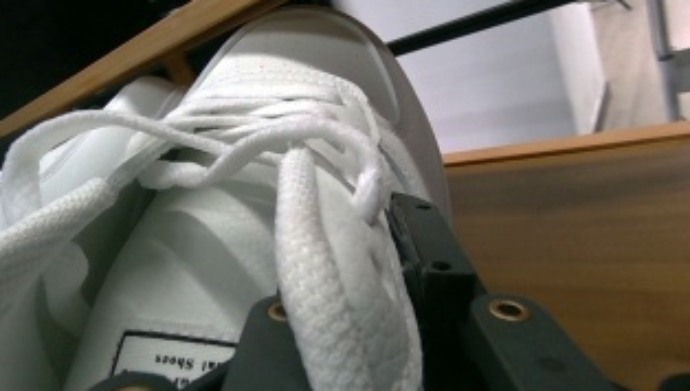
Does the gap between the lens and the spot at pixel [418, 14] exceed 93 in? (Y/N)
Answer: N.
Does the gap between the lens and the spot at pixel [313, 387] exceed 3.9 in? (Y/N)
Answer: N.
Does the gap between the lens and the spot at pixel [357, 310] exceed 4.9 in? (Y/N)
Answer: N.
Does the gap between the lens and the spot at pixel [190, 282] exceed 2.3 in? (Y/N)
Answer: Y.
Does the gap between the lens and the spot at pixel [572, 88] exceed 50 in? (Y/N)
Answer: Y.
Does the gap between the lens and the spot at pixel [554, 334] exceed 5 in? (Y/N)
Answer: N.
